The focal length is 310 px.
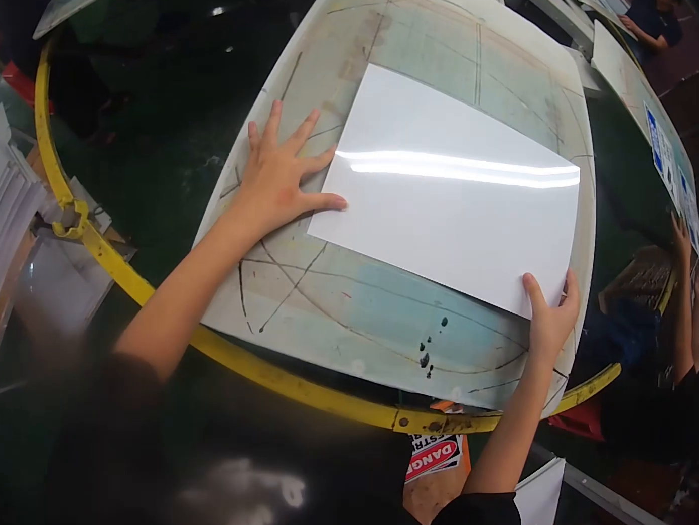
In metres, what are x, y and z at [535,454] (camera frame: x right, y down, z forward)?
(0.499, 0.466, 0.569)

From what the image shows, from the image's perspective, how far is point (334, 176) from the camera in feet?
1.160

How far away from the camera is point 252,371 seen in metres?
0.448

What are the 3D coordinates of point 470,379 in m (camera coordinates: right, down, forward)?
(0.165, 0.150, 0.365)

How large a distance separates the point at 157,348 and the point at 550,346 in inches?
17.17

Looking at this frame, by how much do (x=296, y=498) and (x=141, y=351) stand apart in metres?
0.198

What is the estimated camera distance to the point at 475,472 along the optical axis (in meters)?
0.321

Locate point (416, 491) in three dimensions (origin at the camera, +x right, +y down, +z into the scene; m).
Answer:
(0.346, 1.022, 1.094)

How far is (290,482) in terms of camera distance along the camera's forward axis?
8.52 inches

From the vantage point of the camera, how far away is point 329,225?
0.353 metres

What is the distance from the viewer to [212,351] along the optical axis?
440 millimetres

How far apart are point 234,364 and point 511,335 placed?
1.379ft

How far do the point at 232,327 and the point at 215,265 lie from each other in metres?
0.090

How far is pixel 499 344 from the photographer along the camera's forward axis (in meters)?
0.377

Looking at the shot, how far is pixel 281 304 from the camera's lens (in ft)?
1.097

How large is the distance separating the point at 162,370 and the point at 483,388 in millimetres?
392

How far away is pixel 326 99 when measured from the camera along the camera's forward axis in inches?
14.47
